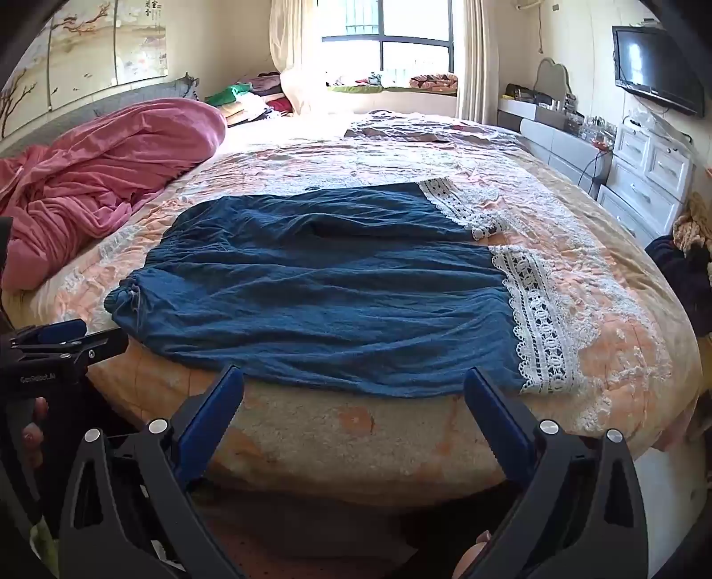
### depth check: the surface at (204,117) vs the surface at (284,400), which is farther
The surface at (204,117)

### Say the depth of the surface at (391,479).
6.5 inches

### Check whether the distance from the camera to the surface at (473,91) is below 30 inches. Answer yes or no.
No

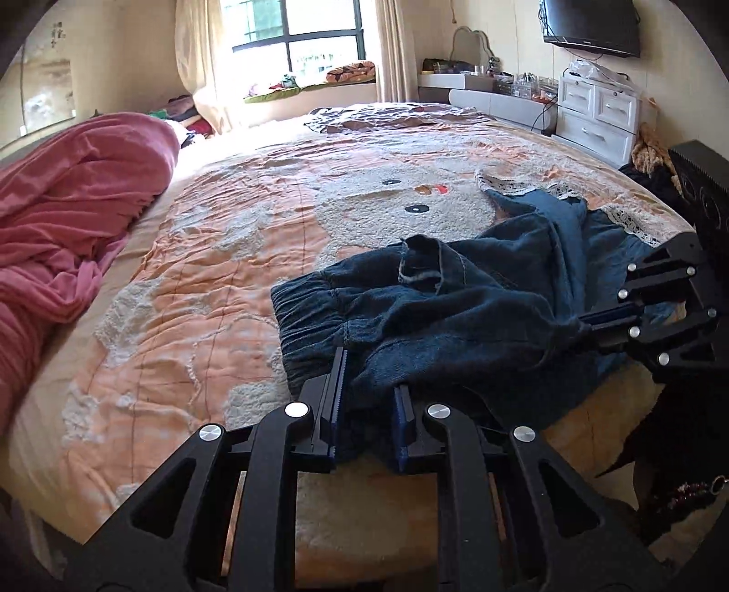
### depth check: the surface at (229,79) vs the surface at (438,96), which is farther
The surface at (438,96)

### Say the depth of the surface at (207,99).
70.1 inches

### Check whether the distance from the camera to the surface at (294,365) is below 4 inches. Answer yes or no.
No

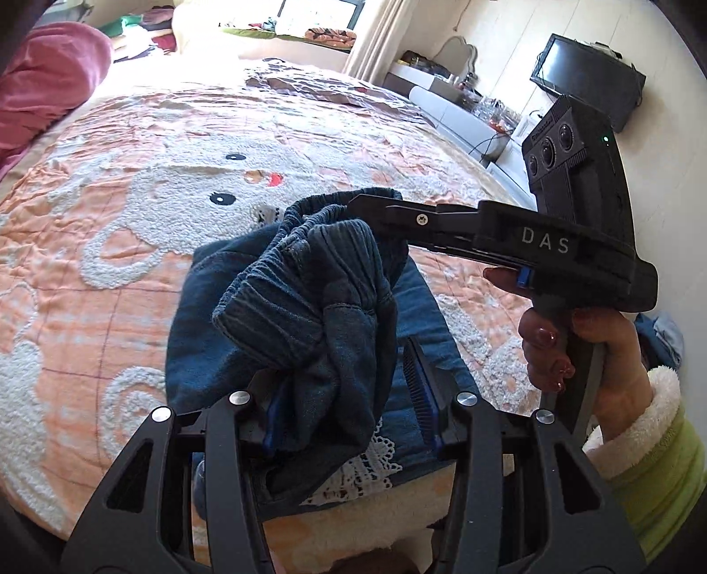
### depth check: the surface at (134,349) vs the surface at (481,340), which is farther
The surface at (481,340)

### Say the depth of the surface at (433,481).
5.8 inches

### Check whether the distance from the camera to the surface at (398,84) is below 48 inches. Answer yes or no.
No

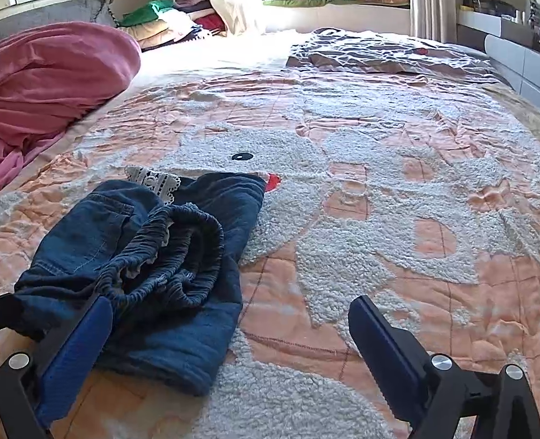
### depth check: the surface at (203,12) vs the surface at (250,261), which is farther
The surface at (203,12)

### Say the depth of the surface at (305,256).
10.1 inches

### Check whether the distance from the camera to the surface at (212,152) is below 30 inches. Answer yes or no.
Yes

